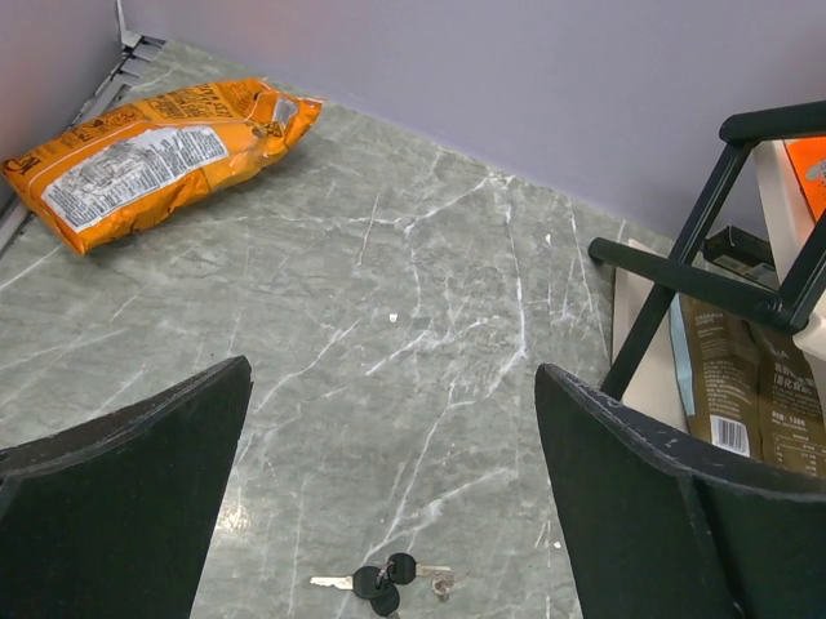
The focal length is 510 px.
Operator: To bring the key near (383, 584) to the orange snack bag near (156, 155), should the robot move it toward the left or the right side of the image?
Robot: left
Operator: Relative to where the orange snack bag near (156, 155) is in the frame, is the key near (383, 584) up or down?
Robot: down
